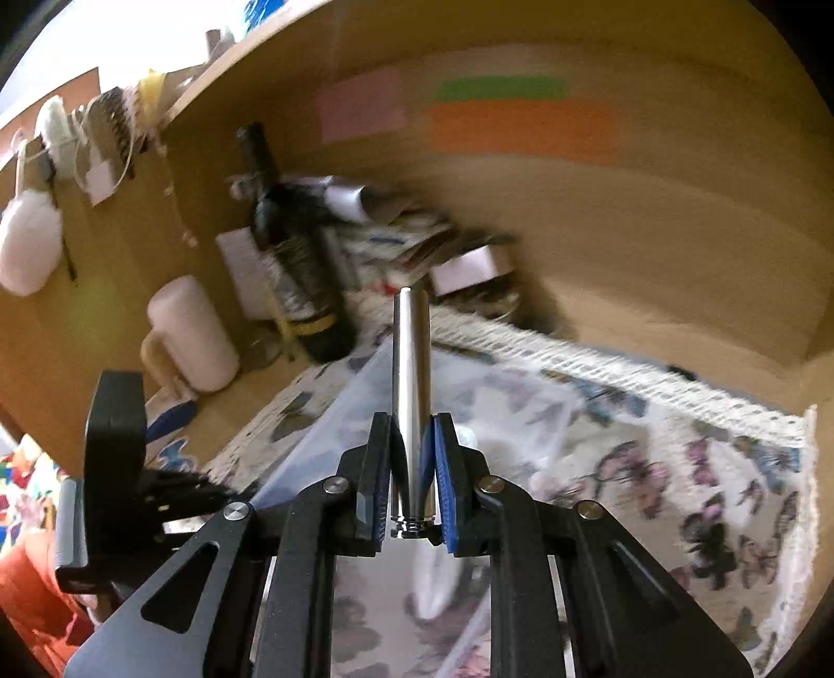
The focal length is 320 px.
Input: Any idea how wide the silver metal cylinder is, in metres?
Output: 0.014 m.
